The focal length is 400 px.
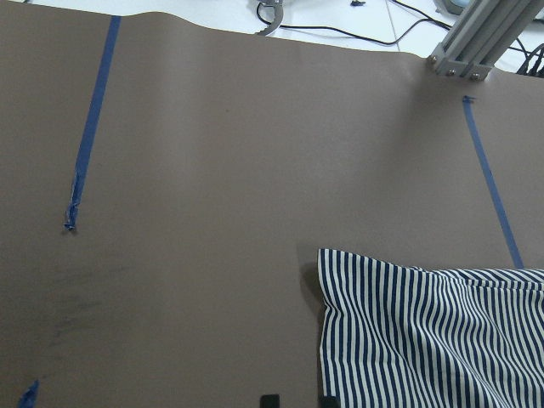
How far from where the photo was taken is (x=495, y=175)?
0.423 meters

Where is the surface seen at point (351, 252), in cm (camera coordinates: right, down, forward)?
(6.9, 4.1, 34.7)

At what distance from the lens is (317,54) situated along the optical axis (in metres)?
0.457

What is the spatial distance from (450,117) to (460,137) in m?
0.028

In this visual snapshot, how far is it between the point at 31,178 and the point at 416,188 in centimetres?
34.8

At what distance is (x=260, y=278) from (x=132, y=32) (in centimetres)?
29.5

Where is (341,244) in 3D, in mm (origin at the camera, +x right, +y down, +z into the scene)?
(61, 34, 348)

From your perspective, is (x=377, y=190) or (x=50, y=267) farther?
(x=377, y=190)

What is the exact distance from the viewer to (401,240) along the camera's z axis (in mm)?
363

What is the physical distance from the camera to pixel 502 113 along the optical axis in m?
0.472

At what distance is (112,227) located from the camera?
31.5 cm

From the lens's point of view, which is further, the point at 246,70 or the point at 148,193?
the point at 246,70

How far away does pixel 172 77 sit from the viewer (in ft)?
1.308

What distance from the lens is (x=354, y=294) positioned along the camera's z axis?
0.325m

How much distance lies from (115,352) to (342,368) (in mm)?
165

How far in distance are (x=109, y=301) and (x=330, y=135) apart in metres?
0.255

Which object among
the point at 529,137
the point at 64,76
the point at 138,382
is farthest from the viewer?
the point at 529,137

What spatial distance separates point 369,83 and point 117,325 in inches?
14.09

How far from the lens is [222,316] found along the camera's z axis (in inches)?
11.79

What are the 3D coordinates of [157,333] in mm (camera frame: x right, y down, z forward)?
(-83, 92, 285)

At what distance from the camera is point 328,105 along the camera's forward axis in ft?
1.389

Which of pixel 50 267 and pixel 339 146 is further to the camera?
pixel 339 146

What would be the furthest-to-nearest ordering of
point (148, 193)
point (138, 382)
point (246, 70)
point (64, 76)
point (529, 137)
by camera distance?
1. point (529, 137)
2. point (246, 70)
3. point (64, 76)
4. point (148, 193)
5. point (138, 382)
